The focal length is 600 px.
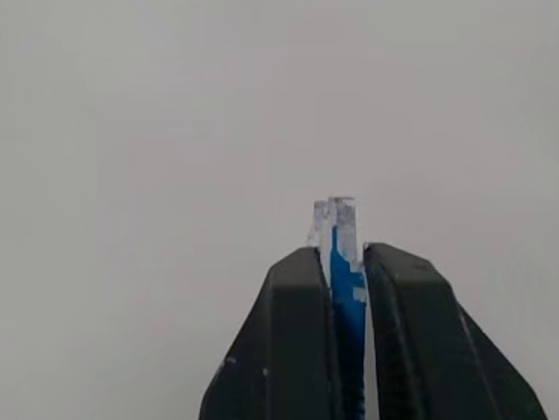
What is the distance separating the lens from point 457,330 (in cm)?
7.0

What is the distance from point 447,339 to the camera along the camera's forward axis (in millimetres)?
69

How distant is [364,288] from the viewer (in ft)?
0.281

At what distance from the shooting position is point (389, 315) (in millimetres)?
75

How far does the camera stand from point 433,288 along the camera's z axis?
0.076 meters
